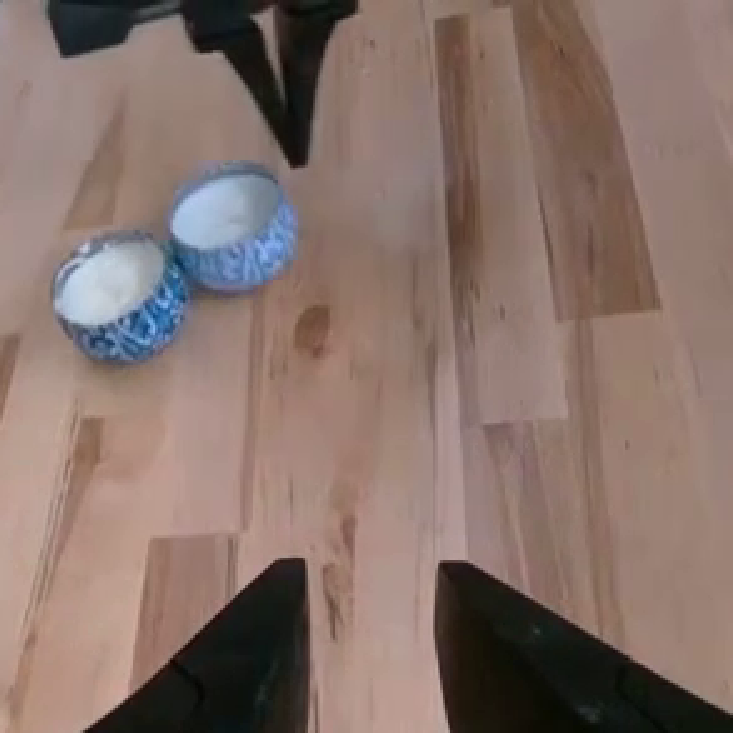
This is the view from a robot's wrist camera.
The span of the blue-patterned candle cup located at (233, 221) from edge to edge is 58 mm.
